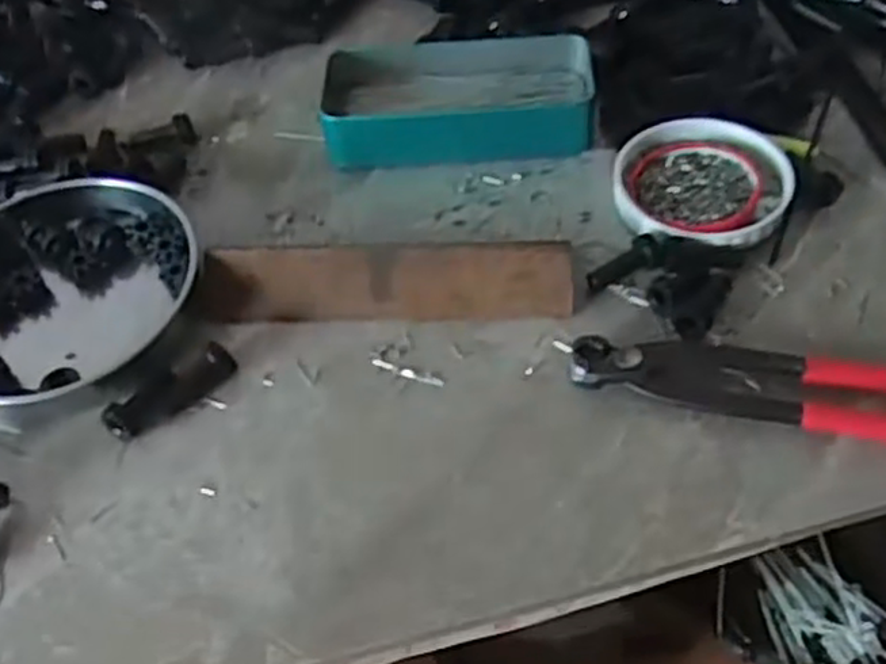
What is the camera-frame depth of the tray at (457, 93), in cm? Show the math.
Edge pixels: (320, 110), (595, 93)
Real span across the view ≈ 16.1 cm
Span in pixels = √((595 − 320)² + (110 − 93)²) = 276 px
Focal length ≈ 900 px
Distance = focal length × real span ÷ span in pixels = 900 × 16.1 ÷ 276 = 52.5 cm
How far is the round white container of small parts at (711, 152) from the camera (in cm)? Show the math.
Edge pixels: (612, 181), (796, 181)
Real span across the view ≈ 9.8 cm
Span in pixels = 796 − 612 = 184 px
Distance = focal length × real span ÷ span in pixels = 900 × 9.8 ÷ 184 = 47.9 cm
